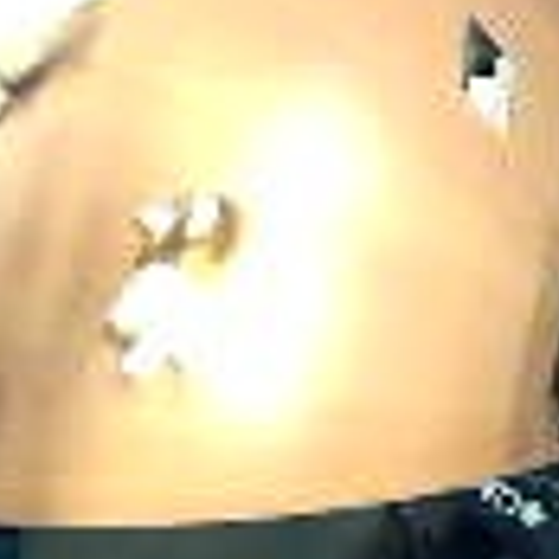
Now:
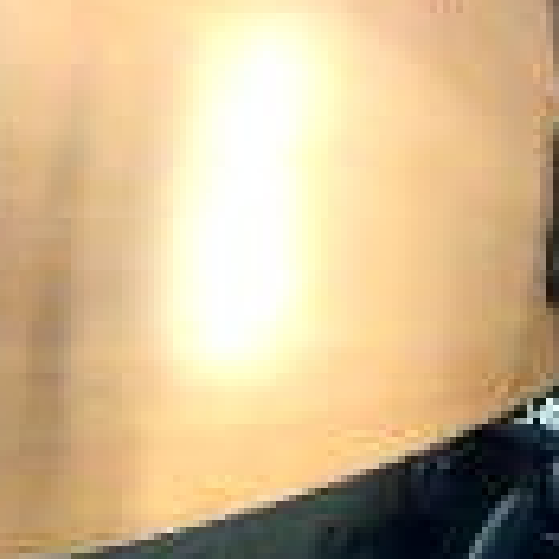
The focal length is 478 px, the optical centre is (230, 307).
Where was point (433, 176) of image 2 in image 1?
[474, 291]
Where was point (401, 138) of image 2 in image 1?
[456, 262]
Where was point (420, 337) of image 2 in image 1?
[451, 406]
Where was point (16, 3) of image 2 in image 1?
[253, 156]
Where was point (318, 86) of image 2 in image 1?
[410, 226]
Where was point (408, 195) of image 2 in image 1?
[455, 304]
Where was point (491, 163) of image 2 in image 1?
[516, 282]
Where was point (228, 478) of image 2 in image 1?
[321, 483]
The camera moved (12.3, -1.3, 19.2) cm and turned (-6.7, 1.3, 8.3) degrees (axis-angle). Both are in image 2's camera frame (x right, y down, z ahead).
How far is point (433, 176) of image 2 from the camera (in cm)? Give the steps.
Match in image 1: (474, 291)
Lens distortion: too large to triangulate
Depth ≈ 51.9 cm
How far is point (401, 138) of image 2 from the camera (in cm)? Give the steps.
Match in image 1: (456, 262)
Lens distortion: too large to triangulate
Depth ≈ 48.0 cm
